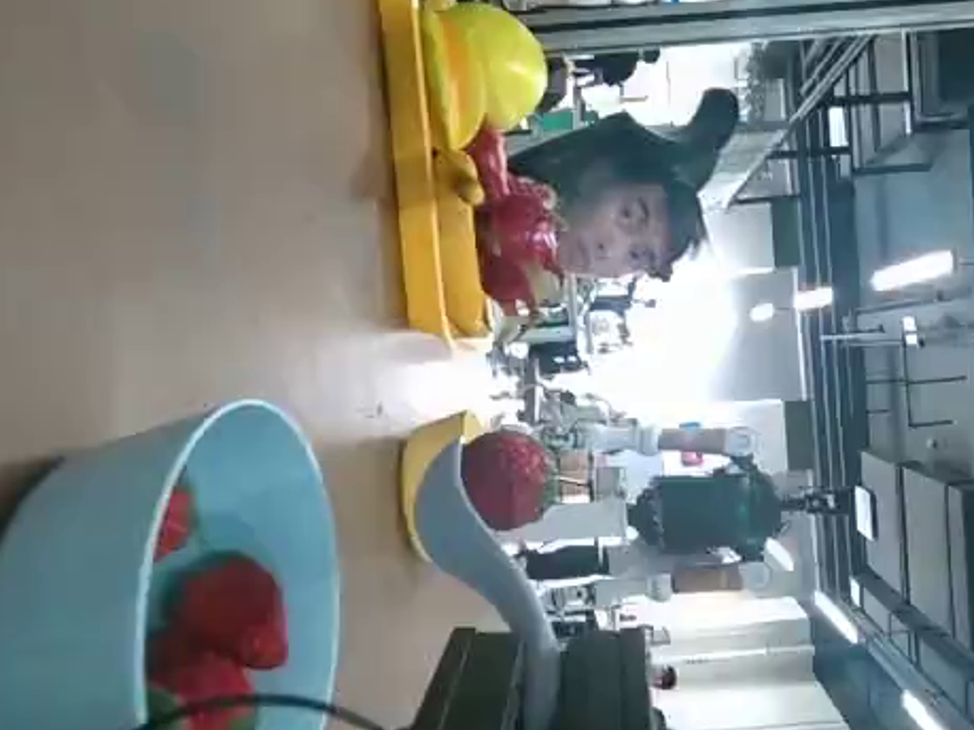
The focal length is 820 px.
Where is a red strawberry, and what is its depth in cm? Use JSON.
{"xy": [228, 607], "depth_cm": 24.2}
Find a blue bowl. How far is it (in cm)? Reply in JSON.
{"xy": [73, 597], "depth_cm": 17.1}
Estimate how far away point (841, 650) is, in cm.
716.6
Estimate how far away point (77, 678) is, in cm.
16.8
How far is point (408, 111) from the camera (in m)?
0.598
